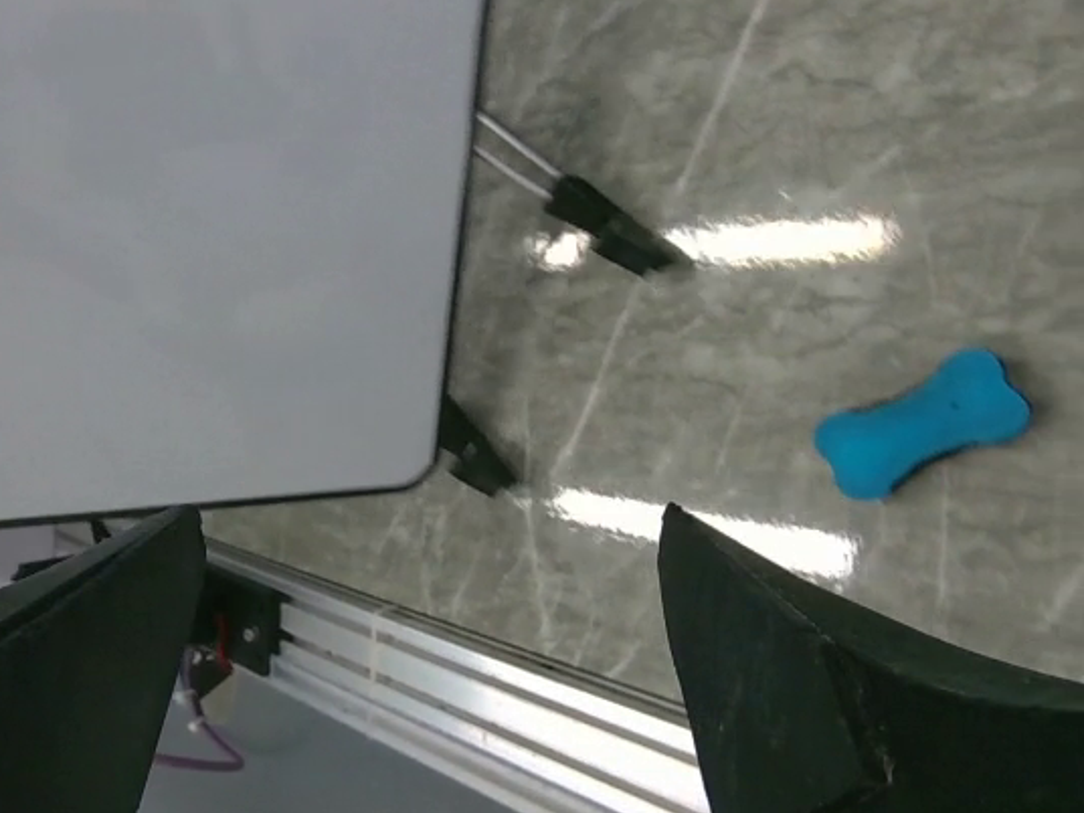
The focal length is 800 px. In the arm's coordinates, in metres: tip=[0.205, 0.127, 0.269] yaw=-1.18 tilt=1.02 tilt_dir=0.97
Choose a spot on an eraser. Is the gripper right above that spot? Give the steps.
Eraser: pixel (923, 427)
Spot straight below the gripper: (835, 439)
Offset right in the image ~ 0.032 m
Offset up in the image ~ 0.006 m
Image right, in the arm's axes = (cos(yaw), sin(yaw)) = (cos(-1.18), sin(-1.18)) = (0.381, -0.925)
Image up, in the arm's axes = (-sin(yaw), cos(yaw)) = (0.925, 0.381)
Move = offset right * image right + offset up * image up = 0.032 * (0.381, -0.925) + 0.006 * (0.925, 0.381) = (0.018, -0.027) m
Goal = tip + move = (0.205, 0.127) + (0.018, -0.027) = (0.223, 0.100) m
Length of the move = sqrt(0.018**2 + (-0.027)**2) = 0.032 m
Lined up (within 0.02 m)? 0.032 >= 0.02, so no
